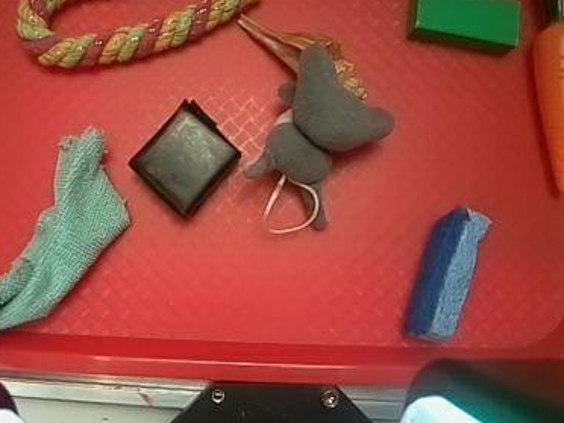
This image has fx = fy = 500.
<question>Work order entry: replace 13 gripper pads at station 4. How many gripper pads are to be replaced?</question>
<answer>13 gripper pads</answer>
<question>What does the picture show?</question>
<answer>A red tray seen from above holds a grey plush toy, a dark square object, a cloth, a twisted rope and other small items, with part of a gripper at the bottom edge.</answer>
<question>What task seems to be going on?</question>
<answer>Picking items from a tray</answer>
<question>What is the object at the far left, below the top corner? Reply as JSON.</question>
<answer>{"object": "teal cloth"}</answer>
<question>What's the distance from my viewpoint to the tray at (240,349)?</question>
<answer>269mm.</answer>
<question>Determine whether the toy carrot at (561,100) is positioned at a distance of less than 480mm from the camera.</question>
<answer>Yes.</answer>
